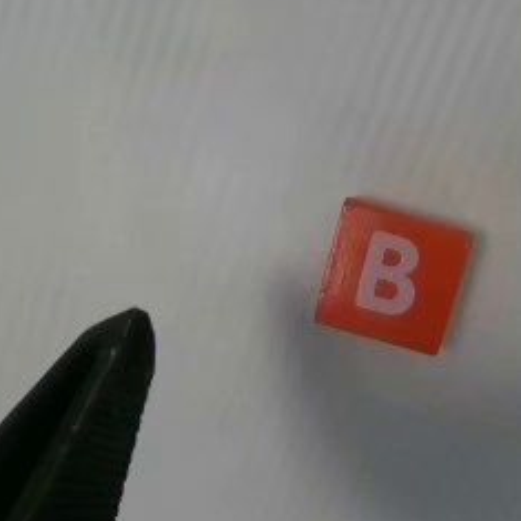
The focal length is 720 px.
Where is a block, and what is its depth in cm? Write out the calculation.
Location: (397, 264)
Opposite edges: (330, 258), (455, 295)
Size in the image = sqrt((455 - 330)^2 + (295 - 258)^2) = 130 px
Physical size: about 2.9 cm
Distance = focal length * physical size / size in the image = 720 * 2.9 / 130 = 16.1 cm
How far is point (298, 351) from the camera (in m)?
0.181
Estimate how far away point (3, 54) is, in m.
0.170
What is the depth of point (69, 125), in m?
0.173
